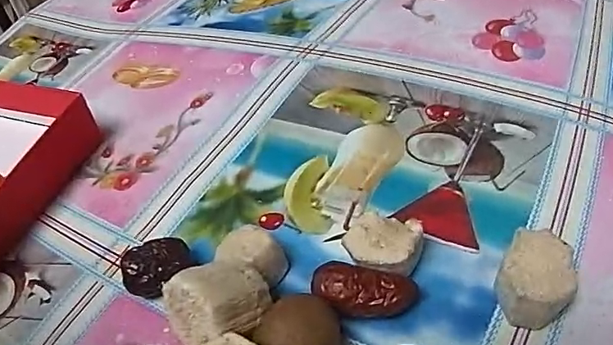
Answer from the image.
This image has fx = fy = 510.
Question: How far into the scene is the dark date at [353, 289], counting from the camera?
A. 14.9cm
B. 7.7cm
C. 3.9cm
Answer: A

Question: is the dark date at [353, 289] thinner than 3.5cm across
A. No
B. Yes
Answer: B

Question: Check the length of the dark date at [353, 289].
A. 3.2cm
B. 6.8cm
C. 14.6cm
Answer: A

